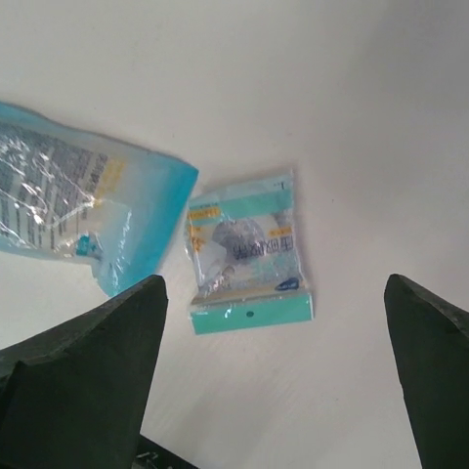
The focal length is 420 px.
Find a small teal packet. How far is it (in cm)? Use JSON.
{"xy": [254, 293], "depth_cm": 26.5}
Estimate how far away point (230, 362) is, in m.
0.285
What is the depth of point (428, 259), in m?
0.270
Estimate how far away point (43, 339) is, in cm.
8.9
